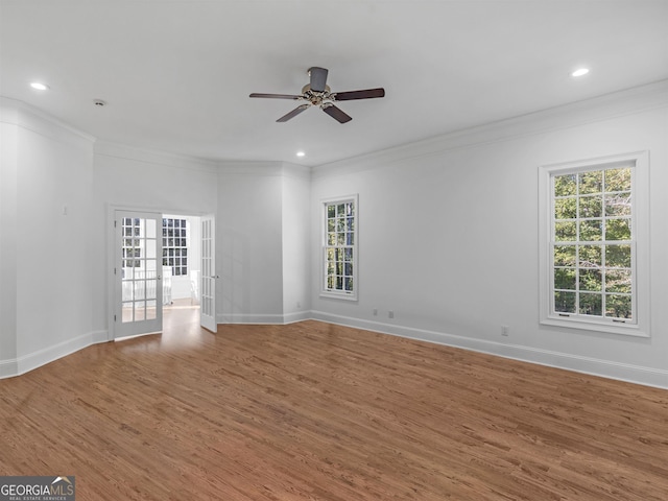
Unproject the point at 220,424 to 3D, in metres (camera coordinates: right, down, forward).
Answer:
(-0.89, 1.37, 2.87)

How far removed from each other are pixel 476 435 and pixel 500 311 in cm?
233

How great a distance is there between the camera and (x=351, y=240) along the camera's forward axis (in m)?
6.60

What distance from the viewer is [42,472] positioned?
223 centimetres

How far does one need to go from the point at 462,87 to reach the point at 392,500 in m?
3.60

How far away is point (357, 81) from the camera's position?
11.6 ft

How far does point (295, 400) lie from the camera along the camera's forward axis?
3326 millimetres

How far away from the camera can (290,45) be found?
9.45ft

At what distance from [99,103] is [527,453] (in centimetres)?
515

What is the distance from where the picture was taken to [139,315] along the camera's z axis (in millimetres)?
5867

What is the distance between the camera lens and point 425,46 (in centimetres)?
292

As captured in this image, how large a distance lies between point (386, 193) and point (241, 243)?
2.76 meters

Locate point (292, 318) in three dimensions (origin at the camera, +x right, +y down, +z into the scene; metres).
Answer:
(-0.77, 1.28, 6.77)

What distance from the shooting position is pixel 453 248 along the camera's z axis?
17.0 feet

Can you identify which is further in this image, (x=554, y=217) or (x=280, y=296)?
(x=280, y=296)

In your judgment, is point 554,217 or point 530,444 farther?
point 554,217

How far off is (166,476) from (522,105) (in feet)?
15.7

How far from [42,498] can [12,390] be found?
6.78 ft

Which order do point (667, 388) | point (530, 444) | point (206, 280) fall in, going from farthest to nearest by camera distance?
point (206, 280) > point (667, 388) > point (530, 444)

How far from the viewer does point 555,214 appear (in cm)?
436

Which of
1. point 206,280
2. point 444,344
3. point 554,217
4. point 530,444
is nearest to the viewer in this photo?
point 530,444

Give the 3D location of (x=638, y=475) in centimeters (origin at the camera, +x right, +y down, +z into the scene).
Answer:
(189, 140, 226)

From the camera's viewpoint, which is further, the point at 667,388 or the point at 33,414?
the point at 667,388
